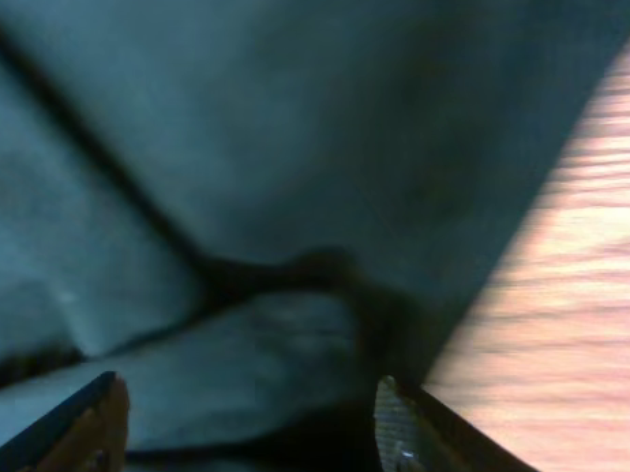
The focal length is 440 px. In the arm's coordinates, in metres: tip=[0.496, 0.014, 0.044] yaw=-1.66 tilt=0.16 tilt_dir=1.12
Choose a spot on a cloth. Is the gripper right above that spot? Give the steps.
Cloth: at (338, 119)
Spot straight below the gripper: (274, 291)
Offset right in the image ≈ 0.015 m
Offset up in the image ≈ 0.053 m
Image right, in the arm's axes = (cos(yaw), sin(yaw)) = (cos(-1.66), sin(-1.66)) = (-0.089, -0.996)
Image up, in the arm's axes = (-sin(yaw), cos(yaw)) = (0.996, -0.089)
Move = offset right · image right + offset up · image up = 0.015 · (-0.089, -0.996) + 0.053 · (0.996, -0.089) = (0.051, -0.020) m
New position = tip + move = (0.496, 0.014) + (0.051, -0.020) = (0.547, -0.006) m
Distance to move = √(0.051² + (-0.020)²) = 0.055 m
Lined up (within 0.02 m)? 0.055 ≥ 0.02, so no
